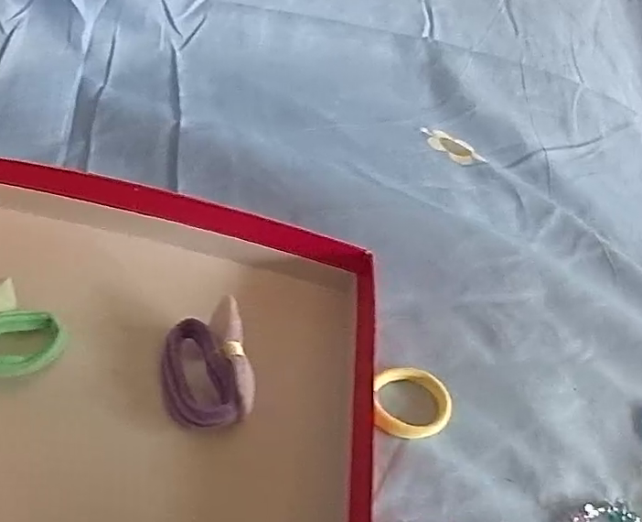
Please compute the straight-line distance between pixel column 328, row 367 and pixel column 340, row 274. Report lengths in centimeters. Digits only. -> 5.2
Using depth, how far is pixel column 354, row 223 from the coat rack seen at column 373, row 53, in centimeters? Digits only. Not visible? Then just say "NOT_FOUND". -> NOT_FOUND
Tell me how far into the scene the red box seen at column 364, row 495 sits, measured from the camera. Report lengths in centimeters. Digits only. Not visible? Then just say "NOT_FOUND". -> 17.1
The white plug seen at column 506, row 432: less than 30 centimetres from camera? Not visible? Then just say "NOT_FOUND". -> NOT_FOUND
